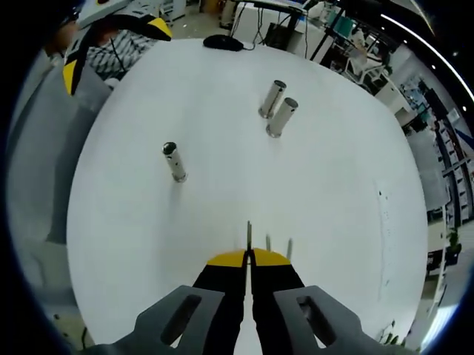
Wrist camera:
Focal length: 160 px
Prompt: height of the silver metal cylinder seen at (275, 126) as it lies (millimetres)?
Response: 64 millimeters

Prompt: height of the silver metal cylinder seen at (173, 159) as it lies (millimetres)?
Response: 64 millimeters

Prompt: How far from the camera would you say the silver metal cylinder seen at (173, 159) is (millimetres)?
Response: 128 millimeters

